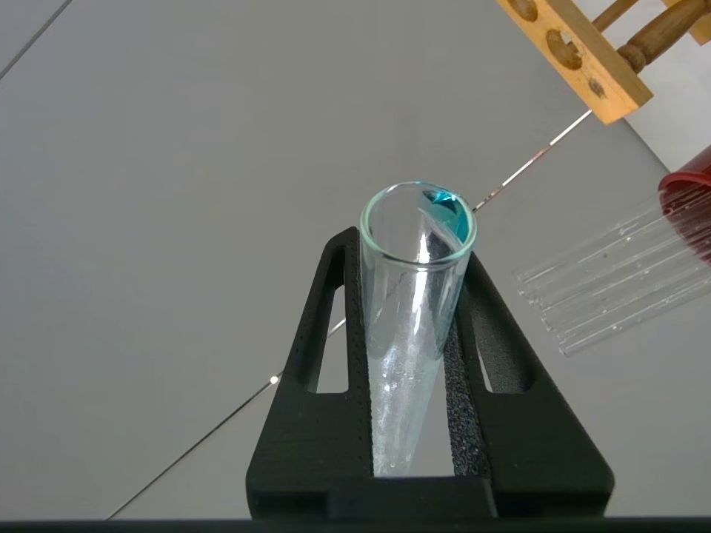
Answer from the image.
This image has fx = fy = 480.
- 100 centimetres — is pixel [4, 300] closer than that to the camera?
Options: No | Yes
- Yes
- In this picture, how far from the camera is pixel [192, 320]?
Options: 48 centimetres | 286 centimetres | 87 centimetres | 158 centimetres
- 48 centimetres
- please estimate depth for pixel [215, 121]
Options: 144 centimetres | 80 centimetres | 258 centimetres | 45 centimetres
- 45 centimetres
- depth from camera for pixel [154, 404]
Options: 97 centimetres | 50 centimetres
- 50 centimetres
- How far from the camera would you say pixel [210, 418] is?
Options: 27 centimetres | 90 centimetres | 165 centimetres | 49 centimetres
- 49 centimetres
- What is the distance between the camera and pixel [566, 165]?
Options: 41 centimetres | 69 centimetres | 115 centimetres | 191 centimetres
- 41 centimetres
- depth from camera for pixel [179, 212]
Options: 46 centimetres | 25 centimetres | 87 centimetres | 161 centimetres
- 46 centimetres
